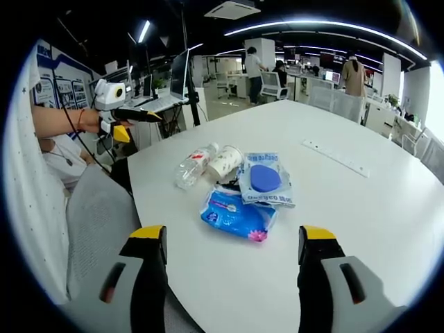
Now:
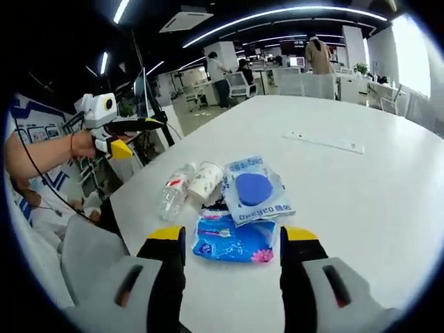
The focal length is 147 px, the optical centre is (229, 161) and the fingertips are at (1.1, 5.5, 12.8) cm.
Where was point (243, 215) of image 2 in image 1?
[251, 196]
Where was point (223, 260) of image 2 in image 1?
[224, 230]
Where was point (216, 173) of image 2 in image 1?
[236, 158]
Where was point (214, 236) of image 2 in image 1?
[222, 208]
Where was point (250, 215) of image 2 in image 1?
[257, 197]
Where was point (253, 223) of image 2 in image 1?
[257, 206]
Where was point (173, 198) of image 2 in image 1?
[193, 169]
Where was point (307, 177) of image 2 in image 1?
[312, 183]
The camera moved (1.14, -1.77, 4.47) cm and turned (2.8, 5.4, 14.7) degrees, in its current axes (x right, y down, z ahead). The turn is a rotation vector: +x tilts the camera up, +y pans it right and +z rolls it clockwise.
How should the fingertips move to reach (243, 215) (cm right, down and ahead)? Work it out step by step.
In image 1: (251, 196)
Lens distortion: too large to triangulate
Depth ≈ 22.6 cm
Right of the camera ≈ 2.2 cm
Down from the camera ≈ 8.7 cm
Offset = (right, down, depth) - fingertips = (2.2, 8.7, 22.6) - (1.1, 5.5, 12.8) = (1.1, 3.2, 9.8) cm
Would the fingertips close on that exact spot? no
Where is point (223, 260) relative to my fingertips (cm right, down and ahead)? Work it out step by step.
In image 1: (224, 230)
Lens distortion: too large to triangulate
Depth ≈ 18.9 cm
Right of the camera ≈ -1.0 cm
Down from the camera ≈ 15.3 cm
Offset = (right, down, depth) - fingertips = (-1.0, 15.3, 18.9) - (1.1, 5.5, 12.8) = (-2.1, 9.8, 6.1) cm
Would the fingertips close on that exact spot? no
